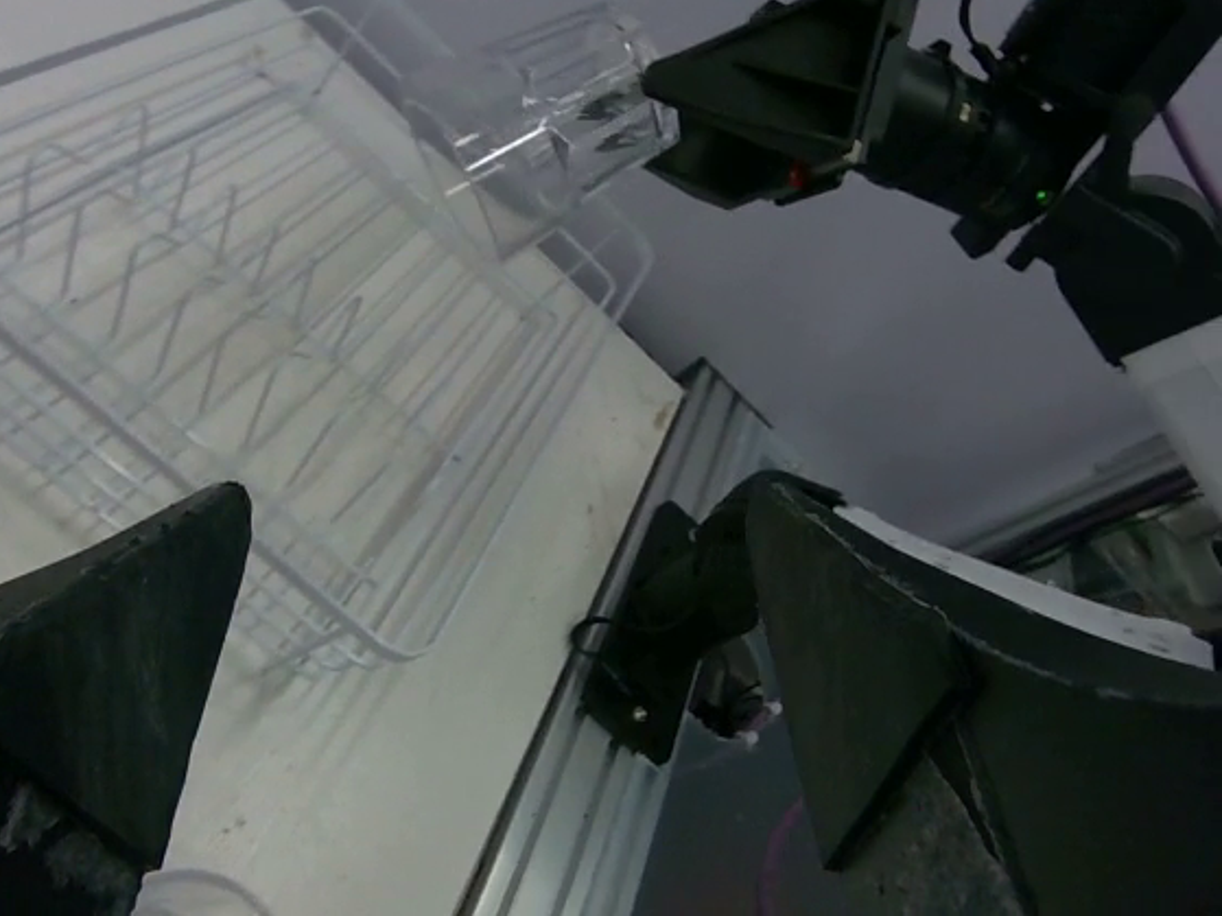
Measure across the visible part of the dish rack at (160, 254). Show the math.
Physical span ~ 40.6 cm
Opposite edges: (11, 70), (506, 507)
Span in the image = sqrt((506 - 11)**2 + (507 - 70)**2) = 660 px
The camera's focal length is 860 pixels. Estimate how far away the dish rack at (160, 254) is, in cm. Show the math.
Depth = focal length * physical span / span in the image = 860 * 40.6 / 660 = 52.9 cm
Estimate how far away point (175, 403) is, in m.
0.47
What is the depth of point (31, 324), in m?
0.44
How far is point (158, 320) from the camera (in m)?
0.49
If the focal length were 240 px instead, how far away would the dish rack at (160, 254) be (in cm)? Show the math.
Depth = focal length * physical span / span in the image = 240 * 40.6 / 660 = 14.8 cm
